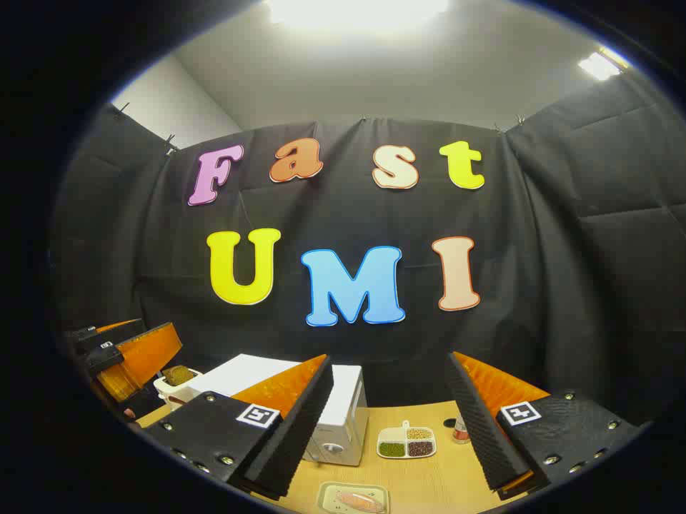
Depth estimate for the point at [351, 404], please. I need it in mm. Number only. 402
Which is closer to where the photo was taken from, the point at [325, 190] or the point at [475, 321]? point at [475, 321]
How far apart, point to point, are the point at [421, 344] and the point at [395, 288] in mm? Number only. 254
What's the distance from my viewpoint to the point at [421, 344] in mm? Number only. 724
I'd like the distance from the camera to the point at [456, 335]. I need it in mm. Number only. 708
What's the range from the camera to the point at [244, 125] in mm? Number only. 1940
